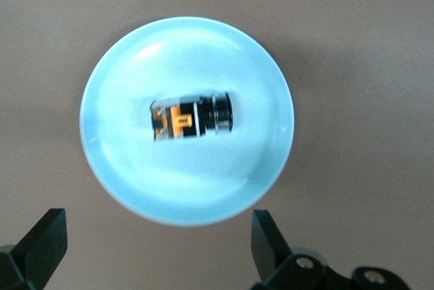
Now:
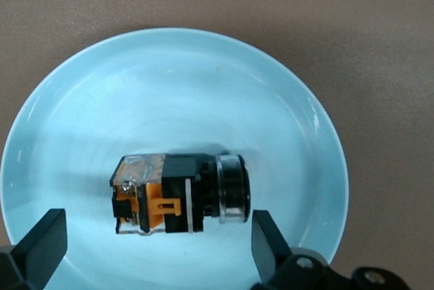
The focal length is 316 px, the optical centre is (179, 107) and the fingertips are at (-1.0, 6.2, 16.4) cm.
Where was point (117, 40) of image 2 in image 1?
[147, 27]
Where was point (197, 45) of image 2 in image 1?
[196, 27]
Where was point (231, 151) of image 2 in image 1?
[221, 91]
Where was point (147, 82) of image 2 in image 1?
[168, 52]
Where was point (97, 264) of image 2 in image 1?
[141, 161]
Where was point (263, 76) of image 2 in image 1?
[239, 45]
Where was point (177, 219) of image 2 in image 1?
[190, 129]
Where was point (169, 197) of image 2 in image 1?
[184, 114]
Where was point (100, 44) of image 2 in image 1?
[137, 30]
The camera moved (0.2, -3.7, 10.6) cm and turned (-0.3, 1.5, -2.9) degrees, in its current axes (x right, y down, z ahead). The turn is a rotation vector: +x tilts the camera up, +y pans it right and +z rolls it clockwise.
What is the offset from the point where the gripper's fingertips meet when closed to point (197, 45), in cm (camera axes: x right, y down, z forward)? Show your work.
Same point in image 1: (196, 27)
Lens distortion: small
Without the rotation = (196, 27) rotated by (0.3, -1.5, 2.9) degrees = (192, 26)
Disparity in y = 26 - 45 = -19 px
Pixels from centre = 26 - 107 = -81 px
Depth = (focal length * move down - pixels from centre * move ahead) / disparity = (316 * (-3.7) - (-81) * 10.6) / (-19) = (-1169.2 - (-858.6)) / (-19) = -310.6 / (-19) = 16.3 cm
Right of the camera = (x - centre x) * depth / focal length = (197 - 179) * 16.3 / 316 = 0.9 cm
Down from the camera = (y - centre y) * depth / focal length = (45 - 107) * 16.3 / 316 = -3.2 cm
Offset = (right, down, depth) - fingertips = (0.9, -3.2, 16.3) - (-1.0, 6.2, 16.4) = (1.9, -9.4, -0.1) cm
If I closed now, would that point be between the fingertips? no
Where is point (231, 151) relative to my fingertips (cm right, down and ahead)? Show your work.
Same point in image 1: (221, 91)
Lens distortion: small
Without the rotation = (221, 91) rotated by (0.3, -1.5, 2.9) degrees = (213, 91)
Disparity in y = 91 - 151 = -60 px
Pixels from centre = 91 - 107 = -16 px
Depth = (focal length * move down - pixels from centre * move ahead) / disparity = (316 * (-3.7) - (-16) * 10.6) / (-60) = (-1169.2 - (-169.6)) / (-60) = -999.6 / (-60) = 16.7 cm
Right of the camera = (x - centre x) * depth / focal length = (231 - 179) * 16.7 / 316 = 2.7 cm
Down from the camera = (y - centre y) * depth / focal length = (151 - 107) * 16.7 / 316 = 2.3 cm
Offset = (right, down, depth) - fingertips = (2.7, 2.3, 16.7) - (-1.0, 6.2, 16.4) = (3.7, -3.9, 0.3) cm
If I closed now, would that point be between the fingertips? no
